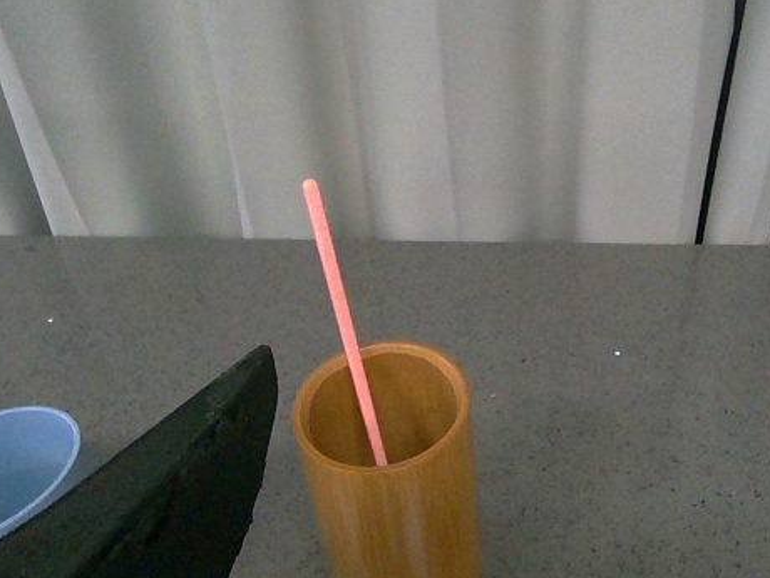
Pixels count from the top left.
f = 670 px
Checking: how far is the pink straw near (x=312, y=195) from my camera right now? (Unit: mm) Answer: Roughly 314 mm.
